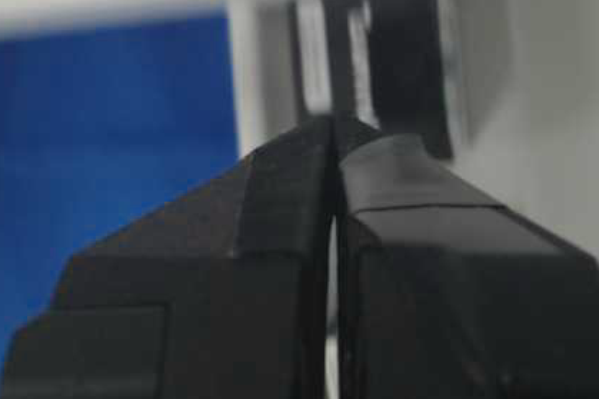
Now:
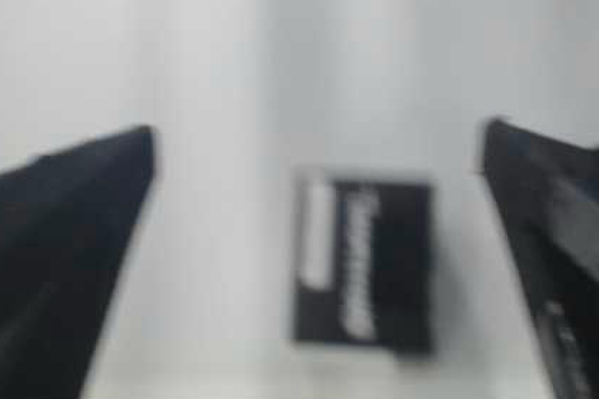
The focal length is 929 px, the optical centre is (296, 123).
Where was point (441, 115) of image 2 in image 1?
out of view
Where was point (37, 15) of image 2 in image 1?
out of view
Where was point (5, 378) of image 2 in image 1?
on the gripper
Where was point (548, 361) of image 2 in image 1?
on the gripper
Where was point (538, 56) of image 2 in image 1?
out of view
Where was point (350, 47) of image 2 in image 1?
out of view
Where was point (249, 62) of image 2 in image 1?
out of view
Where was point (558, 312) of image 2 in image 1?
on the gripper
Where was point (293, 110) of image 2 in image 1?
out of view
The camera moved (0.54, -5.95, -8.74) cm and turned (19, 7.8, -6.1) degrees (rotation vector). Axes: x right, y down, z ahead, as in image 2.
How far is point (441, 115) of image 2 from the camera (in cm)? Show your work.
In image 1: out of view, so can't triangulate
Depth by eye ≈ 37.3 cm
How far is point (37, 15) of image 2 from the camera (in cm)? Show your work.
In image 1: out of view, so can't triangulate
Depth by eye ≈ 40.4 cm
